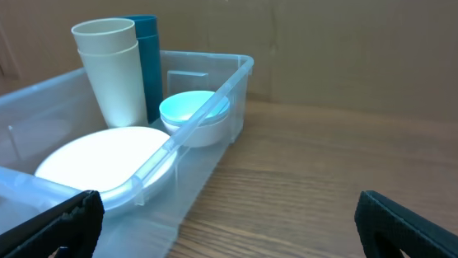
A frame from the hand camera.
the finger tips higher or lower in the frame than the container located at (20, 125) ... lower
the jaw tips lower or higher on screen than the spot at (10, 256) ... higher
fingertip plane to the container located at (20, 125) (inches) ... 9.6
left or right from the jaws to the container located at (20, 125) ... left
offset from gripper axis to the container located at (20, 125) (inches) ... left 11.1, then down 3.9
